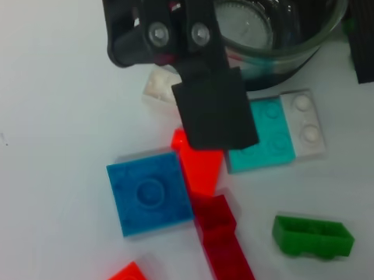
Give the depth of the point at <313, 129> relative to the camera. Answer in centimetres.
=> 22.9 cm
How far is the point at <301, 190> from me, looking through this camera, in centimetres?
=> 22.3 cm
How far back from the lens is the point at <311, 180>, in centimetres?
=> 22.5 cm
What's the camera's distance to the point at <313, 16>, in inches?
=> 8.6 in
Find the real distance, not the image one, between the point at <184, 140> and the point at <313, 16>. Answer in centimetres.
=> 8.1 cm
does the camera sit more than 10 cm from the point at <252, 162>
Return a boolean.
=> True
